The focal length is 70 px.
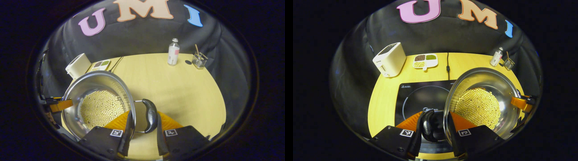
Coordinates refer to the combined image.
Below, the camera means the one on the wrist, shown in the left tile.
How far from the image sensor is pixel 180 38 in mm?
399

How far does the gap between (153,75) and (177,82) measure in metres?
0.137

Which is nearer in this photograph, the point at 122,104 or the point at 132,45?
the point at 122,104

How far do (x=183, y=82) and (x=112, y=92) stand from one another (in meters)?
0.348

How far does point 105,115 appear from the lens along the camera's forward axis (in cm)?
18.4

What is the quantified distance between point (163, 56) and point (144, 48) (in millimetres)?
163

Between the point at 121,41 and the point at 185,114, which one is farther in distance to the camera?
the point at 121,41

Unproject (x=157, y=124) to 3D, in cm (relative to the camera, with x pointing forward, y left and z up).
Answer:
(11.1, -2.6, -8.6)

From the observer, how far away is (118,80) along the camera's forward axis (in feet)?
0.527

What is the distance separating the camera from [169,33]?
0.372 metres

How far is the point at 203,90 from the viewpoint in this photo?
29.4 cm

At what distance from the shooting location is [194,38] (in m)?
0.364

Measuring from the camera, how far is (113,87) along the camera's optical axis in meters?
0.197

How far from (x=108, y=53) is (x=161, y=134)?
2.113 ft

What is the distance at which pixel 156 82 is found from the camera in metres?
0.361

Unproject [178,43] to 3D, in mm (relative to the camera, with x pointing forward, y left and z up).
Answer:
(445, -289, 360)

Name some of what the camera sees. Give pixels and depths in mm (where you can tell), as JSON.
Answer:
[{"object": "small glass holder", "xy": [200, 60]}, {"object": "yellow table", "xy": [178, 89], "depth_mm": 320}, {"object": "pot", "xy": [89, 85], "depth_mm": 206}, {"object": "bottle", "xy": [173, 52], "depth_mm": 348}]
